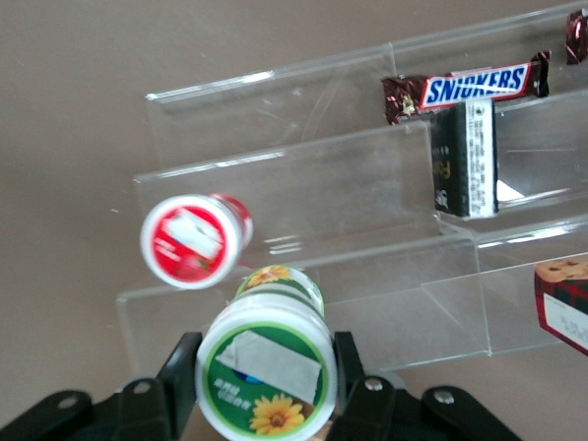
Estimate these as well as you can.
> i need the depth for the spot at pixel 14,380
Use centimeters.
41.2 cm.
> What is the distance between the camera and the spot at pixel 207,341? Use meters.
0.135 m.
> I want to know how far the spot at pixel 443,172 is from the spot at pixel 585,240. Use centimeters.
9.6 cm.
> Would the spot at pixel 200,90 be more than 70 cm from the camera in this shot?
Nope.
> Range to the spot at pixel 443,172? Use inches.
10.2 in.
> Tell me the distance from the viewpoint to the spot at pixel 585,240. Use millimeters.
238 mm.
